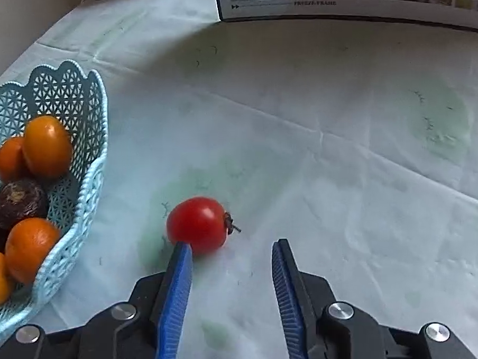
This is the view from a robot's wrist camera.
Question: Does a 1 centimetre opening suffice to grasp the red tomato at (x=198, y=222) across its width? (Y/N)
Answer: N.

Question: I want to know how far the red tomato at (x=198, y=222) is from the camera. Round it. Say it as you would aloud.
Answer: Fourteen centimetres.

Question: Depth reading at the light blue lattice basket at (x=71, y=93)? Round it. Say it as you would aloud.
Answer: Twenty-one centimetres.

Question: The red tomato at (x=198, y=222) and the light blue lattice basket at (x=71, y=93): distance? Round it. Say it as you would aloud.
Answer: Fourteen centimetres.

